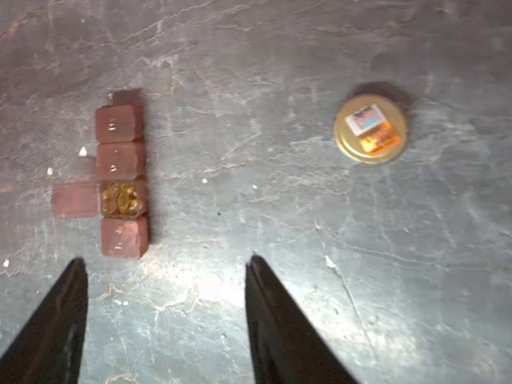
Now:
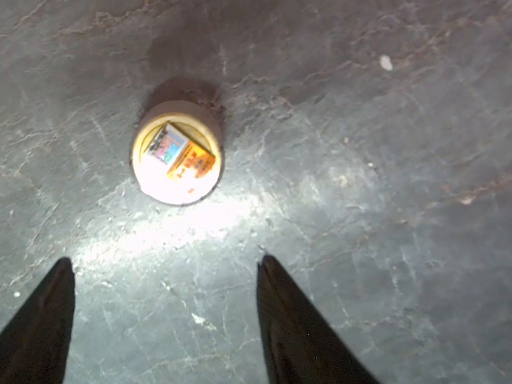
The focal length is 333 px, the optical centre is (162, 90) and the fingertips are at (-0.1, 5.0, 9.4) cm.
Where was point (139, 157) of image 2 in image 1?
[343, 117]
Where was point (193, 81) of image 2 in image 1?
[398, 88]
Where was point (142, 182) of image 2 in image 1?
[336, 136]
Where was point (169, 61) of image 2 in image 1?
[386, 69]
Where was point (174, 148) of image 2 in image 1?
[372, 120]
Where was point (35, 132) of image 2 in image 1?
[268, 81]
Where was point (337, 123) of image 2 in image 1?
out of view
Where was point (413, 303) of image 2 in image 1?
out of view
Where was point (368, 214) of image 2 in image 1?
out of view
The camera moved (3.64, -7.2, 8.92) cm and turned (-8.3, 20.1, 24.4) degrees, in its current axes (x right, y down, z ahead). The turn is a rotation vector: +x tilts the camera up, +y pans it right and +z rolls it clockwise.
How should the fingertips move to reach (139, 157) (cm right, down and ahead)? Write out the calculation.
Match in image 1: (343, 117)
Lens distortion: small
Corrected for the turn = (343, 117) rotated by (8.3, -20.1, -24.4) degrees = (201, 23)
Disparity in y = 23 − 157 = -134 px
Pixels from centre = 23 − 90 = -67 px
Depth = (focal length × move down − pixels from centre × move ahead) / disparity = (333 × (-7.2) − (-67) × 8.92) / (-134) = (-2397.6 − (-597.64)) / (-134) = -1799.96 / (-134) = 13.4 cm
Right of the camera ≈ -0.9 cm
Down from the camera ≈ 2.5 cm
From the fingertips = (right, down, depth) − fingertips = (-0.9, 2.5, 13.4) − (-0.1, 5.0, 9.4) = (-0.8, -2.5, 4.0) cm
Between the fingers? no
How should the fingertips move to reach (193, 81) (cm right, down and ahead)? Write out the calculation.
Match in image 1: (398, 88)
Lens distortion: small
Corrected for the turn = (398, 88) rotated by (8.3, -20.1, -24.4) degrees = (232, -19)
Disparity in y = -19 − 81 = -100 px
Pixels from centre = -19 − 90 = -109 px
Depth = (focal length × move down − pixels from centre × move ahead) / disparity = (333 × (-7.2) − (-109) × 8.92) / (-100) = (-2397.6 − (-972.28)) / (-100) = -1425.32 / (-100) = 14.3 cm
Right of the camera = (x − centre x) × depth / focal length = (193 − 162) × 14.3 / 333 = 1.3 cm
Down from the camera = (y − centre y) × depth / focal length = (81 − 90) × 14.3 / 333 = -0.4 cm
From the fingertips = (right, down, depth) − fingertips = (1.3, -0.4, 14.3) − (-0.1, 5.0, 9.4) = (1.4, -5.4, 4.9) cm
Between the fingers? no
